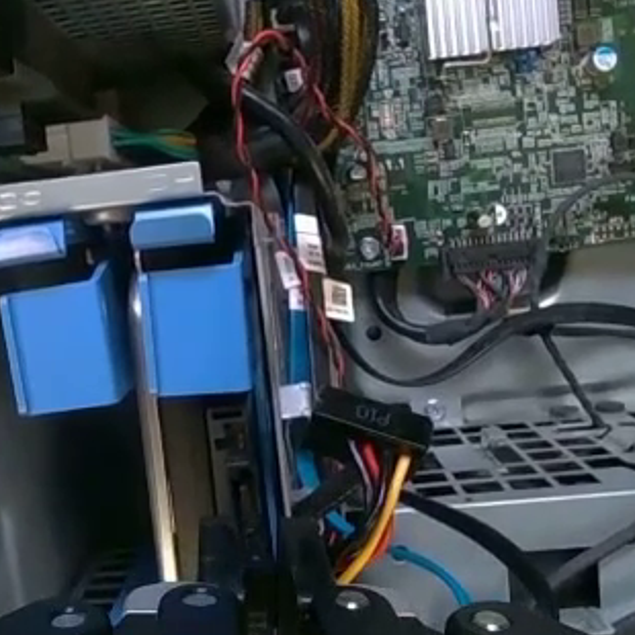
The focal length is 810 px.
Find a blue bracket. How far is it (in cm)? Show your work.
Position in the image: (199, 332)
Endpoints: (193, 269), (204, 394)
Apparent size = √((204 − 193)² + (394 − 269)²) = 125 px
Physical size ≈ 2.6 cm
Distance from the camera = focal length × physical size / apparent size = 810 × 2.6 / 125 = 16.8 cm
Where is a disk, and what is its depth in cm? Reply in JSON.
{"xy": [189, 484], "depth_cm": 17.6}
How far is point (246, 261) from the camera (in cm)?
16.8
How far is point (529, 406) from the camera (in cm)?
30.4
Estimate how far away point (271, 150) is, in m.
0.221
